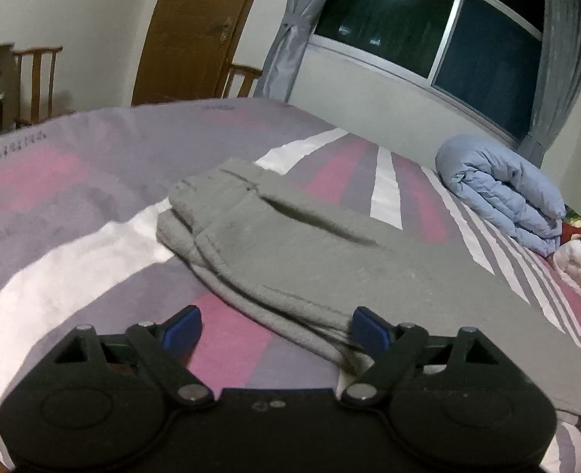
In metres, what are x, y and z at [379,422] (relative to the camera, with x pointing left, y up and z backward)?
(-0.019, -0.039, -0.049)

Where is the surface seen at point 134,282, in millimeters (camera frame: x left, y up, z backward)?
(100, -29, -162)

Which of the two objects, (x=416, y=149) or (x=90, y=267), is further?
(x=416, y=149)

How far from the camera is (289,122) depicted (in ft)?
2.756

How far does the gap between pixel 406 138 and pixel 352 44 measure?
26.92 inches

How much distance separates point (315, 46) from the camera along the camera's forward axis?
4.899 feet

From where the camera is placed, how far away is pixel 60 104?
130.4cm

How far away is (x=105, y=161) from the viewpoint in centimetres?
28.1

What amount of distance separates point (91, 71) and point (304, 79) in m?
1.510

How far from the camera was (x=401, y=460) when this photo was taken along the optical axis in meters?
0.037

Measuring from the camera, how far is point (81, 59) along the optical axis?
1262mm

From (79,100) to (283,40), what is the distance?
4.806ft

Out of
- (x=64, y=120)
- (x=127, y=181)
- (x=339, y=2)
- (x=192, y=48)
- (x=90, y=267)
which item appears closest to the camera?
(x=90, y=267)

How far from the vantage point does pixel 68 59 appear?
3.807 ft

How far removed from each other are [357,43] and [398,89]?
391 millimetres

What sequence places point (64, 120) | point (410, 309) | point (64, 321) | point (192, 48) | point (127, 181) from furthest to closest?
1. point (192, 48)
2. point (64, 120)
3. point (127, 181)
4. point (410, 309)
5. point (64, 321)

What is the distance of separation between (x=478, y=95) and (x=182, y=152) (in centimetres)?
188.0

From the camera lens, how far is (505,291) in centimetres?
31.1

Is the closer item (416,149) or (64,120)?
(64,120)

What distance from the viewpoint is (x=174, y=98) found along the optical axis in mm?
1775

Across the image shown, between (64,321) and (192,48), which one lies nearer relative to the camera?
(64,321)

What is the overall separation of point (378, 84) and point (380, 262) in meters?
1.637

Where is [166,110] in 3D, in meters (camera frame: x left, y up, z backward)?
(0.270, 0.280, -0.548)
